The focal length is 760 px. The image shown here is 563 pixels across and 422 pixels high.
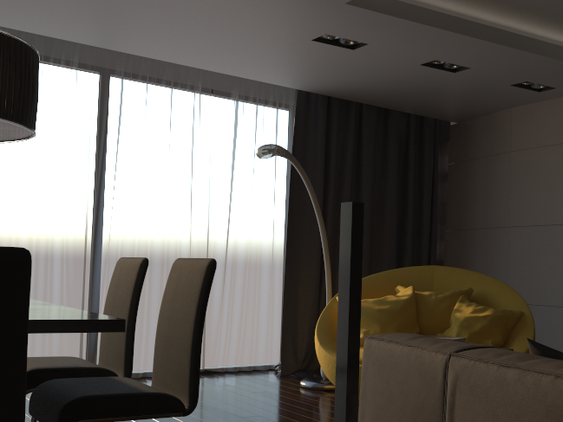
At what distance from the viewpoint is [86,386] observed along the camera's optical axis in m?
2.72

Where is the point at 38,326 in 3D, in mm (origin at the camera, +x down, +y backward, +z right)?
(338, -2247, -710)

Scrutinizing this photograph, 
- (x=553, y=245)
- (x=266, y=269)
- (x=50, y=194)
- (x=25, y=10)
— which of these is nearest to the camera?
(x=25, y=10)

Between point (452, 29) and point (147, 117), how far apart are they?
2.68 metres

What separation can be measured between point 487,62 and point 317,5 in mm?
1673

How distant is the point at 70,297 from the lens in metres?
5.92

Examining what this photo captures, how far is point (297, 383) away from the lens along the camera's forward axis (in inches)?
246

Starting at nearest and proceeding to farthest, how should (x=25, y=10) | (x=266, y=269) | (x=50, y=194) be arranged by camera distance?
1. (x=25, y=10)
2. (x=50, y=194)
3. (x=266, y=269)

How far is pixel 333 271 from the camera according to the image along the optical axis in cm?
709

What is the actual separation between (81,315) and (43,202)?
3578mm

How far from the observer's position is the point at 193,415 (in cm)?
476

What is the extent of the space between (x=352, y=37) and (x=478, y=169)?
282cm

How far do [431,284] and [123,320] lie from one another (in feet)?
12.4

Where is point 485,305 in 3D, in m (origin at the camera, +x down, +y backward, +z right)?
(0.69, -5.51, 1.49)

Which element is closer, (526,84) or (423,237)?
(526,84)

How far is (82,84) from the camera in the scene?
6.04m

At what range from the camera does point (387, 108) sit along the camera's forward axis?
7.47 m

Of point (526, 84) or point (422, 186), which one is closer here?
point (526, 84)

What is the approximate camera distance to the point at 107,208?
239 inches

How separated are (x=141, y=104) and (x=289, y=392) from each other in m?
2.61

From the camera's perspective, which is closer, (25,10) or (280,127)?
(25,10)

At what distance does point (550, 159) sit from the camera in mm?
6578

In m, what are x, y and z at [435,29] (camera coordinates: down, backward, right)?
(-1.16, -4.88, 0.98)
